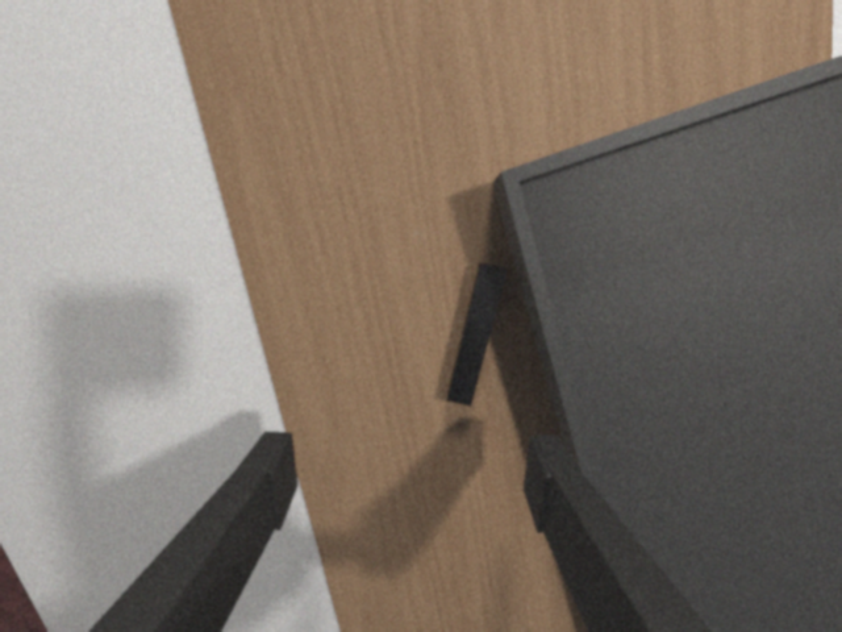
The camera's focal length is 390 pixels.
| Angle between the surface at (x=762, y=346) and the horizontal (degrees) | 0 |
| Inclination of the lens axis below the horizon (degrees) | 77 |
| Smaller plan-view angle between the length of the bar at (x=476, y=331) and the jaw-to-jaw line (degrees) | 79 |
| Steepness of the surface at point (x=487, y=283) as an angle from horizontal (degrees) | 0 |
